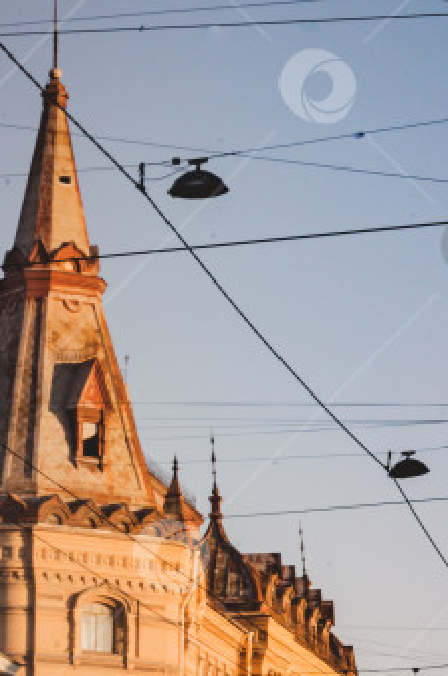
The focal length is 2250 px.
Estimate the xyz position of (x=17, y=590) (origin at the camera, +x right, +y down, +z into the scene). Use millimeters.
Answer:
(-6161, 7511, 66942)

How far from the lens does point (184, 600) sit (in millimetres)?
70592

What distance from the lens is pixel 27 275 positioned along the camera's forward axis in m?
72.2

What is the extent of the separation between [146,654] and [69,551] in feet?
13.8

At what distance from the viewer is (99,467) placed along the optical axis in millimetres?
70465

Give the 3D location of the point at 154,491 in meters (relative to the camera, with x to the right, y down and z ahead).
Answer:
(-2.35, 5.16, 75.69)

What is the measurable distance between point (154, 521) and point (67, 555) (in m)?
3.47

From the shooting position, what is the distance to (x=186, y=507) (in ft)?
237

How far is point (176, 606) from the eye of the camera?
69968 millimetres

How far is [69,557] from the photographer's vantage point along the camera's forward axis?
6738 cm

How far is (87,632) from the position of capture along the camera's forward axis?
68.2 meters

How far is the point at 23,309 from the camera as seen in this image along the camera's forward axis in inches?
2837

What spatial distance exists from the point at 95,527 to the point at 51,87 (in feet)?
48.4

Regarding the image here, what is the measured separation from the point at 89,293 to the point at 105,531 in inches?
344

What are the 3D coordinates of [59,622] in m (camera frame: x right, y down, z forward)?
(-4.91, 8.49, 67.05)

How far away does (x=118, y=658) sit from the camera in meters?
68.4

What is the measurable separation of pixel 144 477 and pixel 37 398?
4.34 metres

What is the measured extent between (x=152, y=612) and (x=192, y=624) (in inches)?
124
